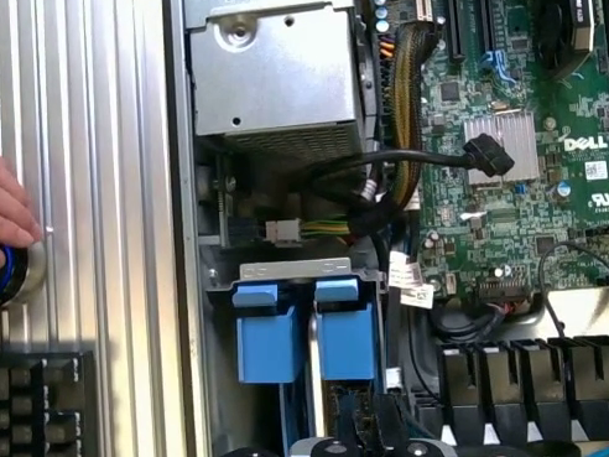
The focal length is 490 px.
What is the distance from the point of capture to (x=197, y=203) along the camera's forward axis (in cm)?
19.8

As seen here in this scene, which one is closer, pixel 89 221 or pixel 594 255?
pixel 594 255

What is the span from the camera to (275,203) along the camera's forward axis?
10.68 inches

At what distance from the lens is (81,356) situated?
1.167 ft

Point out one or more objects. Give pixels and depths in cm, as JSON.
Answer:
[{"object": "disk", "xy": [345, 339], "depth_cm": 18.9}, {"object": "keyboard", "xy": [5, 420], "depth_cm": 34.3}]

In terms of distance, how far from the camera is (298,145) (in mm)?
214

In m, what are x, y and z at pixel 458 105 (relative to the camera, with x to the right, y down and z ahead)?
(0.103, -0.082, 0.319)

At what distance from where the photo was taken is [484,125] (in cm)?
30.8

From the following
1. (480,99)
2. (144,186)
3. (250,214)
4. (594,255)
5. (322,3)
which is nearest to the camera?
(322,3)

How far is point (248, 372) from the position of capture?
193 mm

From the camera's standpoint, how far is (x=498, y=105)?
31.4 centimetres

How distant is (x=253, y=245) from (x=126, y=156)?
192 mm

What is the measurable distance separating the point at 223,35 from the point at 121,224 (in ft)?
0.74

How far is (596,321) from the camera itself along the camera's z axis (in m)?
0.32

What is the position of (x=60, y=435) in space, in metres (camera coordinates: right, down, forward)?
(-0.168, 0.142, 0.339)

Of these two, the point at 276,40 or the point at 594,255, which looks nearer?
the point at 276,40

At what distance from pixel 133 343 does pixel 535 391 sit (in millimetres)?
279

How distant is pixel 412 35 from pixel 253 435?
220 mm
